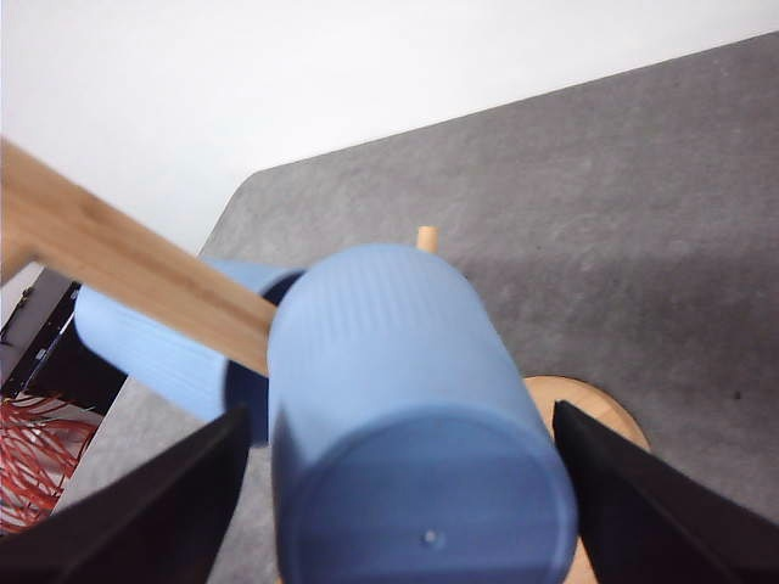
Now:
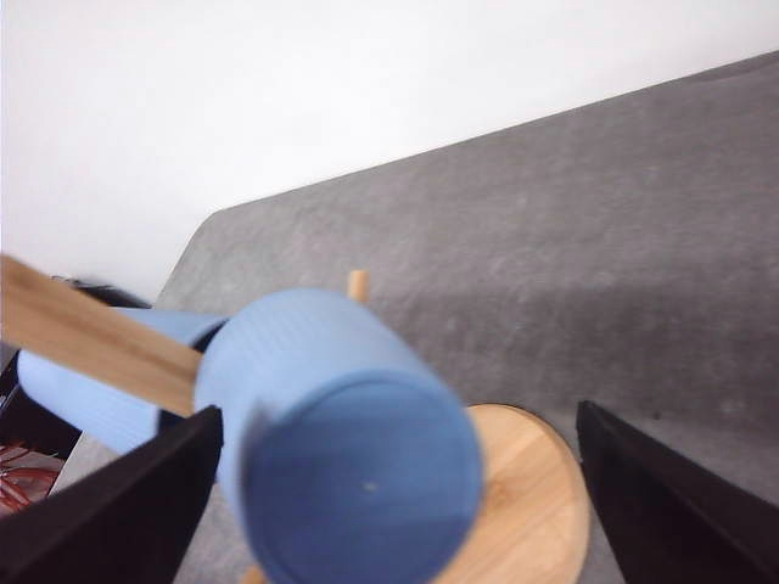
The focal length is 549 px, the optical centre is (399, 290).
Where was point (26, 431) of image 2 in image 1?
[63, 383]
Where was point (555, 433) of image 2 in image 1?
[622, 409]
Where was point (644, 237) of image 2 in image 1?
[726, 205]
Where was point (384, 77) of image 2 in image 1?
[441, 29]
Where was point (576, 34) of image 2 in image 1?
out of view
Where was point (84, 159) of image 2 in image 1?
[125, 115]
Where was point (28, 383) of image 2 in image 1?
[84, 327]
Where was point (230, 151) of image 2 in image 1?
[274, 109]
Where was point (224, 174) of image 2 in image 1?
[266, 133]
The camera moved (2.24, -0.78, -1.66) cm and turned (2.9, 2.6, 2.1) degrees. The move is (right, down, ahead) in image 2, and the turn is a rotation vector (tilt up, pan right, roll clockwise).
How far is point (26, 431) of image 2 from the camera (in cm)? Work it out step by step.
In image 1: (63, 383)
Lens distortion: small
With the camera's turn undone = (63, 383) rotated by (-2.9, -2.6, -2.1) degrees = (28, 428)
Disparity in y = 428 - 431 = -3 px, too small to triangulate
Estimated depth ≈ 140.7 cm
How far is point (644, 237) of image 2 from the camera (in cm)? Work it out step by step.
In image 1: (726, 205)
Lens distortion: small
With the camera's turn undone = (726, 205) rotated by (-2.9, -2.6, -2.1) degrees = (688, 224)
Disparity in x = 688 - 644 = 44 px
Pixels from centre = 688 - 399 = 289 px
Depth = (focal length × move right - pixels from centre × move ahead) / disparity = (549 × 2.24 - 289 × (-1.66)) / 44 = (1229.76 - (-479.74)) / 44 = 1709.5 / 44 = 38.9 cm
